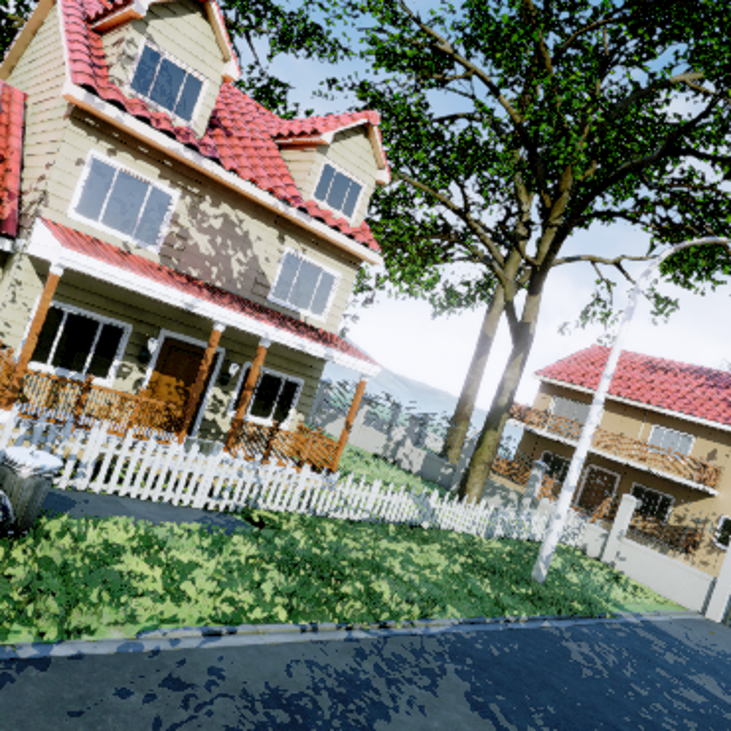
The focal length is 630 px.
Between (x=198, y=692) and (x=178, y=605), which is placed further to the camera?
(x=178, y=605)

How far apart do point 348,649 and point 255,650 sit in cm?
142

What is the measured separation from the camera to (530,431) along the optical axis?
3589 centimetres

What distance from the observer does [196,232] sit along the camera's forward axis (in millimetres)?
13777

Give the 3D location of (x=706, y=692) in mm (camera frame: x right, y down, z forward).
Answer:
(6056, 5834, 11616)

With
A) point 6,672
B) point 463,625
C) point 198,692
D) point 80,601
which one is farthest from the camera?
point 463,625

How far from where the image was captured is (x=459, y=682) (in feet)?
26.8

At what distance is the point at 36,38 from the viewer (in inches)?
598

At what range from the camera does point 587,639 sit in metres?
12.3

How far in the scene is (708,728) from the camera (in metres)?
9.84

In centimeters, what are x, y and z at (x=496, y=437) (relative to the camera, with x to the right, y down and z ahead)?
(440, 243, 2163)

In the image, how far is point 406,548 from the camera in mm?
13091

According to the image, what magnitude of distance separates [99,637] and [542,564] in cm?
1093

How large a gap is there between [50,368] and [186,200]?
450cm

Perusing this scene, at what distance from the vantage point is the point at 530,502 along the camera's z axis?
2376 centimetres

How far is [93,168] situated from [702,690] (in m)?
14.9

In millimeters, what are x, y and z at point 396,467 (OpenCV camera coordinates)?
(1259, 4359, 27256)

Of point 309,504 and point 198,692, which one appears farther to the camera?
point 309,504

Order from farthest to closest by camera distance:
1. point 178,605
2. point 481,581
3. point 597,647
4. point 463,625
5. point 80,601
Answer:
1. point 481,581
2. point 597,647
3. point 463,625
4. point 178,605
5. point 80,601

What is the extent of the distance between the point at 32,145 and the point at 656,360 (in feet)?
110

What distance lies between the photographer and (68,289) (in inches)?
480

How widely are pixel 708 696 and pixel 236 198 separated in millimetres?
13439

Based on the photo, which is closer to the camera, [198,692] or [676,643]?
[198,692]
